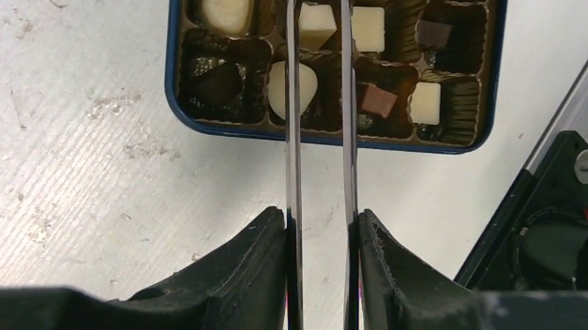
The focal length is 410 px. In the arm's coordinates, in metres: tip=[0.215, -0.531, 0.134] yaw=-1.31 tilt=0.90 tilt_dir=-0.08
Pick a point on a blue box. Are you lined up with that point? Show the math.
Blue box: at (171, 80)
Where the gripper would land if lowered vertically: (257, 186)
Error right in the picture: about -0.051 m
Error up in the picture: about 0.055 m
Picture right, in the arm's axes = (cos(yaw), sin(yaw)) = (cos(-1.31), sin(-1.31)) = (0.258, -0.966)
Picture up, in the arm's axes = (-sin(yaw), cos(yaw)) = (0.966, 0.258)
Move = error right * picture right + error up * picture up = -0.051 * (0.258, -0.966) + 0.055 * (0.966, 0.258) = (0.040, 0.063) m
Goal = tip + move = (0.215, -0.531) + (0.040, 0.063) = (0.255, -0.468) m
Length of the move = sqrt(0.040^2 + 0.063^2) = 0.075 m
Lined up (within 0.02 m)? 0.075 >= 0.02, so no
